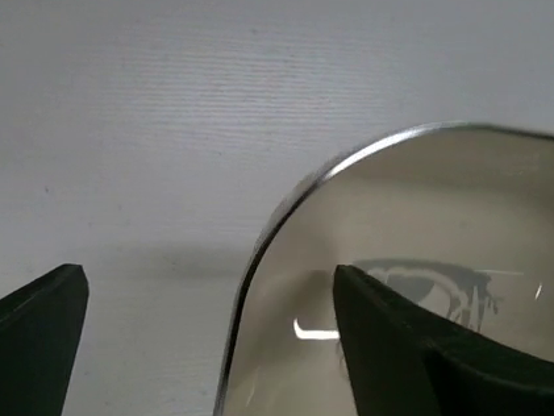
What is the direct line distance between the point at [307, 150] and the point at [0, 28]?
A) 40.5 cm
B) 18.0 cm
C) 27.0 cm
B
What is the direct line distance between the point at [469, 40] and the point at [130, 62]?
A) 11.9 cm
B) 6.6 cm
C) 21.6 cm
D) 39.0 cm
C
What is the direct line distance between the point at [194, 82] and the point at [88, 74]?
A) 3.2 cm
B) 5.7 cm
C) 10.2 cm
B
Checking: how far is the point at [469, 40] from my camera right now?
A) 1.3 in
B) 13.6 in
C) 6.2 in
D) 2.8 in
B
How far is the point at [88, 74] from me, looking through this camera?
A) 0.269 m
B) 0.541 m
A
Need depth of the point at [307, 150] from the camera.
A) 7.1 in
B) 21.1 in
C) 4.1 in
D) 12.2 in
D
